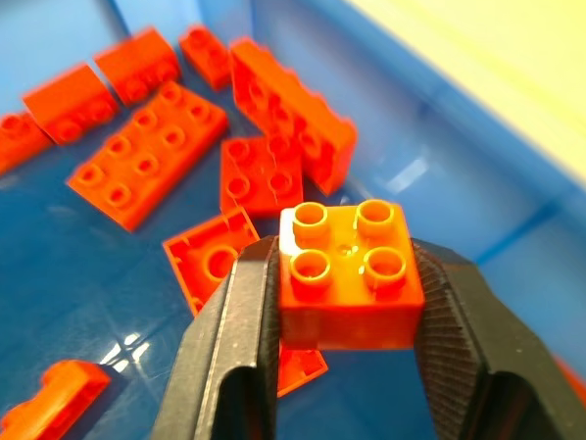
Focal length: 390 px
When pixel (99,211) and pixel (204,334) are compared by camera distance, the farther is pixel (99,211).
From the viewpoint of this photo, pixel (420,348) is 81 mm away.
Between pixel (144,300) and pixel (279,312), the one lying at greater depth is pixel (144,300).
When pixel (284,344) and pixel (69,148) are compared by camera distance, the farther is pixel (69,148).
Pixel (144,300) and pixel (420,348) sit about 107 mm from each other.
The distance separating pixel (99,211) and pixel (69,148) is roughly 38 mm.
